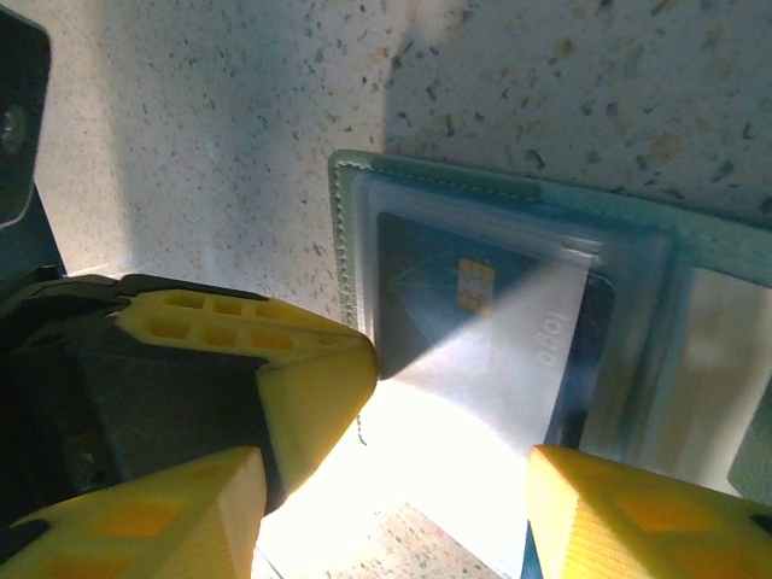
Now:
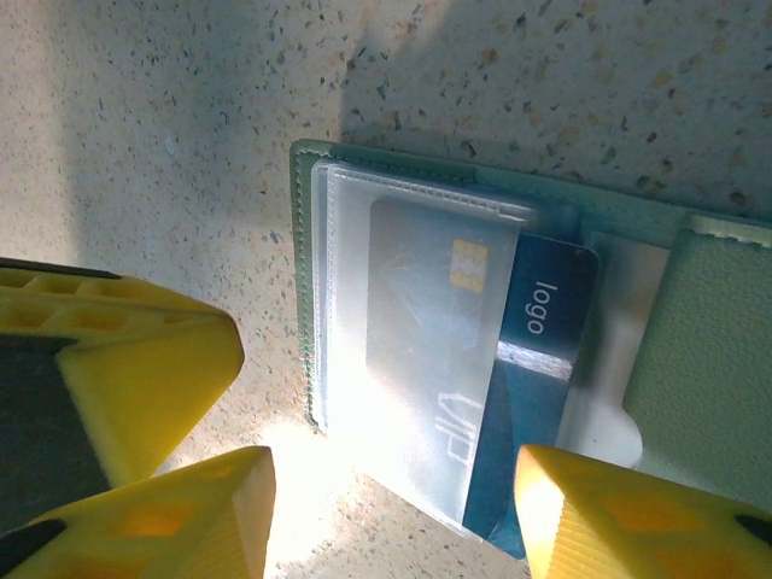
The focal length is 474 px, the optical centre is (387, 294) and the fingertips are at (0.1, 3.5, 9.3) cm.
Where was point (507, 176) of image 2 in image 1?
[580, 196]
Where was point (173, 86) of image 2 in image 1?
[211, 89]
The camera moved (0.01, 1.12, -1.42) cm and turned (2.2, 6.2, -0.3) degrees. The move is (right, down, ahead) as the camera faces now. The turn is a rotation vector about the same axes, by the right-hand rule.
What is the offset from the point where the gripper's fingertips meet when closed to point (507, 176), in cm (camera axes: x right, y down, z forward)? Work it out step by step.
In image 1: (580, 196)
Lens distortion: small
With the camera's turn undone = (580, 196) rotated by (-2.2, -6.2, 0.3) degrees = (522, 219)
Disparity in y = 219 - 176 = 43 px
Pixels from centre = 219 - 294 = -75 px
Depth = (focal length * move down - pixels from centre * move ahead) / disparity = (474 * 1.12 - (-75) * (-1.42)) / 43 = (530.88 - 106.5) / 43 = 424.38 / 43 = 9.9 cm
Right of the camera = (x - centre x) * depth / focal length = (507 - 387) * 9.9 / 474 = 2.5 cm
Down from the camera = (y - centre y) * depth / focal length = (176 - 294) * 9.9 / 474 = -2.5 cm
Offset = (right, down, depth) - fingertips = (2.5, -2.5, 9.9) - (0.1, 3.5, 9.3) = (2.4, -6.0, 0.6) cm
Between the fingers? no
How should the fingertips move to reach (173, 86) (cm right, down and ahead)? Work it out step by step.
In image 1: (211, 89)
Lens distortion: small, but the point shifts too little to triangulate reliably
Depth ~ 18.2 cm
Right of the camera = (x - centre x) * depth / focal length = (173 - 387) * 18.2 / 474 = -8.2 cm
Down from the camera = (y - centre y) * depth / focal length = (86 - 294) * 18.2 / 474 = -8.0 cm
Offset = (right, down, depth) - fingertips = (-8.2, -8.0, 18.2) - (0.1, 3.5, 9.3) = (-8.3, -11.5, 8.9) cm
Between the fingers? no
